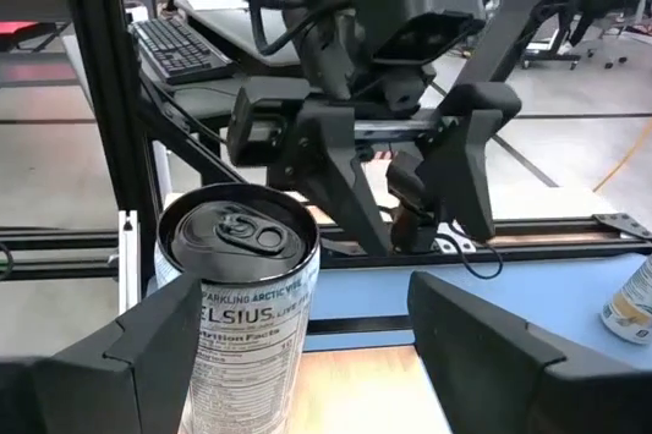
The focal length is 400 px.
the can at (255, 291) left/right of gripper ... left
end effector approach distance the can at (255, 291) (cm) ... 0.7
wrist frame vert delta from the gripper's centerline to the can at (255, 291) (cm) ... down 0.5
